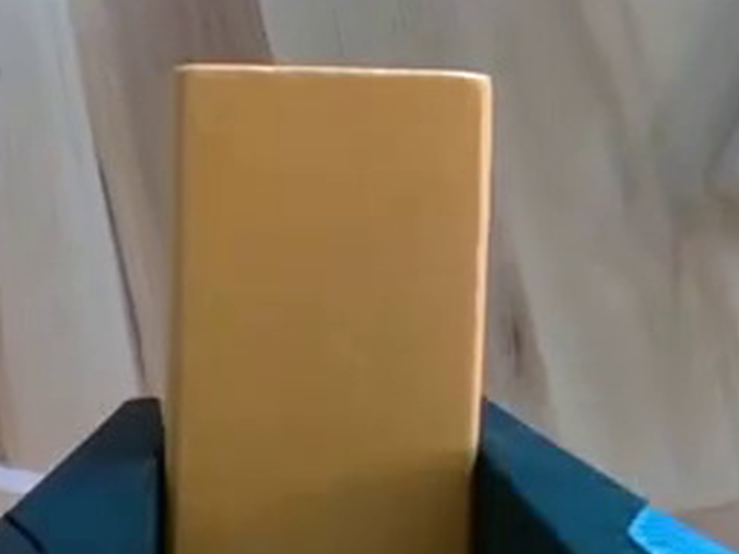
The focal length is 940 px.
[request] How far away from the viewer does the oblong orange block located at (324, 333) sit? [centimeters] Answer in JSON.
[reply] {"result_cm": 8.6}
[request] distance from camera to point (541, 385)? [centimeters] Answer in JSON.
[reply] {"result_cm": 21.5}
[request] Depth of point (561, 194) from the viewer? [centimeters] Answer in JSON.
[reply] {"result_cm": 22.2}
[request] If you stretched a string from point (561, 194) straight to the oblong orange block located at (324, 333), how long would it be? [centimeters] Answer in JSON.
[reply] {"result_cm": 14.6}
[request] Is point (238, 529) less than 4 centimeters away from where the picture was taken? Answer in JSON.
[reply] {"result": false}
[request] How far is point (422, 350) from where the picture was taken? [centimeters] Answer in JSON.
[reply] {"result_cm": 8.7}
